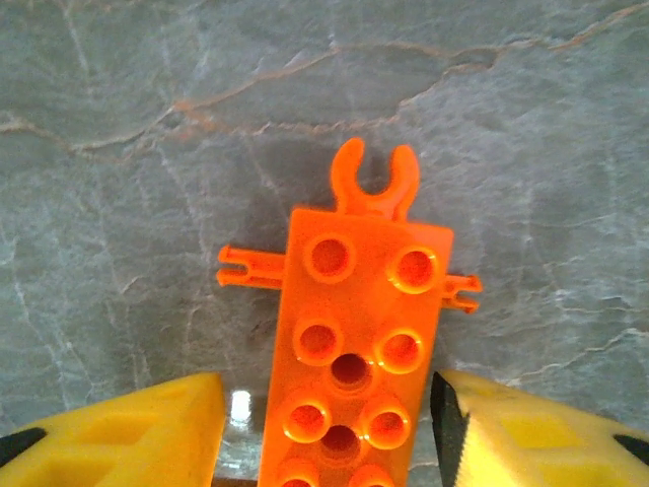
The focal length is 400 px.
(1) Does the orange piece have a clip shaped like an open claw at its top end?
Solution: Yes, it does.
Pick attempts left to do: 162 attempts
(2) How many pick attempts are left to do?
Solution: There are 162 attempts left to do.
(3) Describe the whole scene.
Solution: An orange toy building piece with round studs and small clips sticking out lies on a grey, veined surface. Two yellow gripper fingers reach in from the bottom corners, one on either side of it.
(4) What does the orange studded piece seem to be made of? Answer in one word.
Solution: Plastic
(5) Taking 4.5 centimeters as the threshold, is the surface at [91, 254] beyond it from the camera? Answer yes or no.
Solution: Yes.
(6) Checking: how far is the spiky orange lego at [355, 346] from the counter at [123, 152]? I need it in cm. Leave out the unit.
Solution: 6.6
